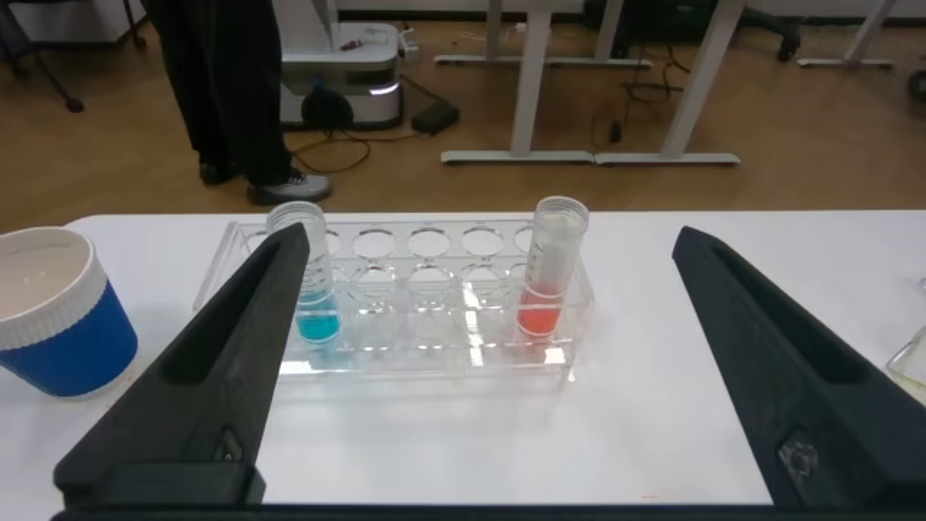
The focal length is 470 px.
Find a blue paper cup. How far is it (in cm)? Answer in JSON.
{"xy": [68, 340], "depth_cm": 26.2}
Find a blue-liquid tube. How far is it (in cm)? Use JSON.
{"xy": [316, 306], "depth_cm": 29.0}
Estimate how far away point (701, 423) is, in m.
0.304
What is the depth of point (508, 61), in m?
2.486
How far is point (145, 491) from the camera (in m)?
0.070
